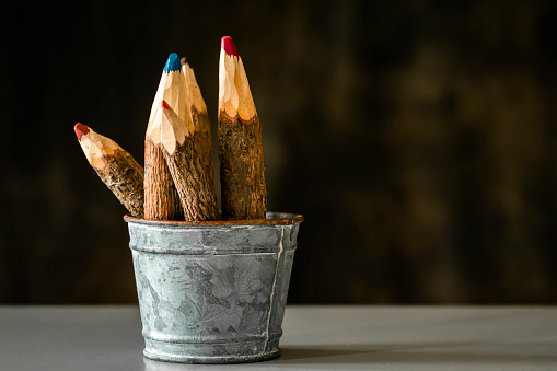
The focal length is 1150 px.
Q1. What's the camera's distance to the bucket rim (millimeters)? Format: JSON
A1. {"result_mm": 478}

Q2. What's the camera's distance to the rustic wooden pencil seen at (239, 141) (millimeters)? Format: JSON
A2. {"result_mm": 485}

Q3. What's the camera's distance to the metal bucket (millimeters)? Format: JSON
A3. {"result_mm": 473}

Q4. What's the camera's distance to the bucket base seen at (212, 351) (millimeters)? Format: JSON
A4. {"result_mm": 478}

